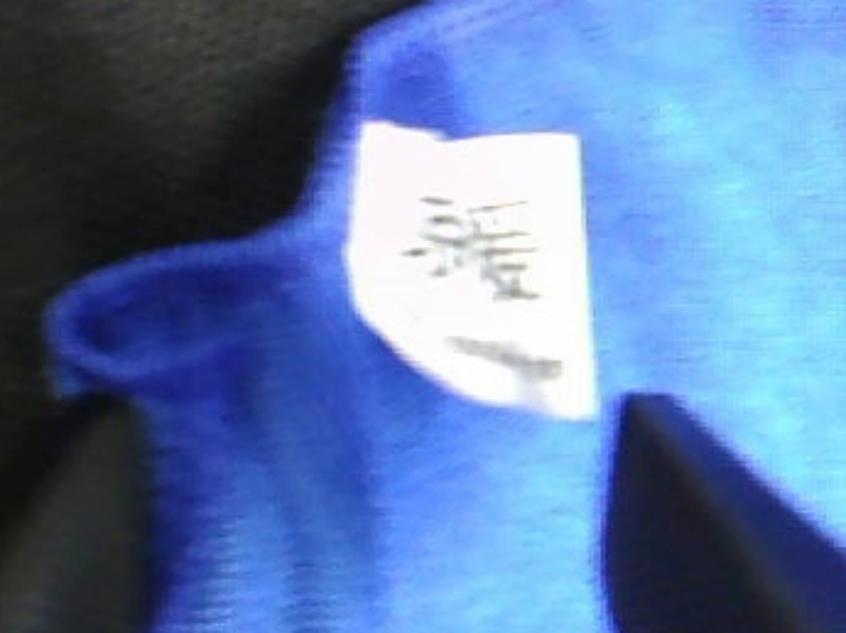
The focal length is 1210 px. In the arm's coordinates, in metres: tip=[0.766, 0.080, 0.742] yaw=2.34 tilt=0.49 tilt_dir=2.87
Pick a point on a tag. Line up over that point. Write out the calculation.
Tag: at (479, 268)
Going straight down, the gripper lands at: (369, 483)
Gap right in the picture ≈ 0.013 m
Gap up in the picture ≈ 0.021 m
Picture right, in the arm's axes = (cos(yaw), sin(yaw)) = (cos(2.34), sin(2.34)) = (-0.696, 0.718)
Picture up, in the arm's axes = (-sin(yaw), cos(yaw)) = (-0.718, -0.696)
Move = gap right × picture right + gap up × picture up = 0.013 × (-0.696, 0.718) + 0.021 × (-0.718, -0.696) = (-0.024, -0.005) m
Target = tip + move = (0.766, 0.080) + (-0.024, -0.005) = (0.742, 0.075) m
Distance to move = √((-0.024)² + (-0.005)²) = 0.025 m
Already lined up (within 0.02 m)? 0.025 ≥ 0.02, so no
